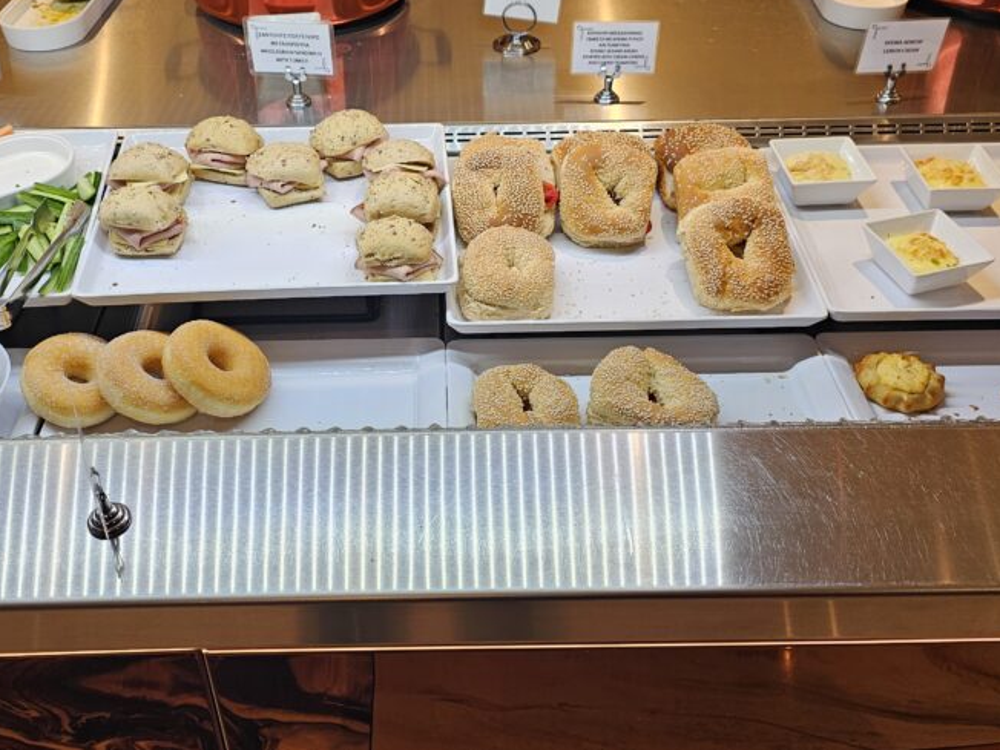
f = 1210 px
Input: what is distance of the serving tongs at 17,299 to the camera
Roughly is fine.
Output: 110 cm
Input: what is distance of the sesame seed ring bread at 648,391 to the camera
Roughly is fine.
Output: 106 cm
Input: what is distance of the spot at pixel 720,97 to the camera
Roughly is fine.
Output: 140 cm
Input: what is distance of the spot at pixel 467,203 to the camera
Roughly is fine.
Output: 121 cm
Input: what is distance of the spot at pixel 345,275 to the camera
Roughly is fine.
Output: 116 cm
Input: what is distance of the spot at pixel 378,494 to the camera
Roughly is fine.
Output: 86 cm
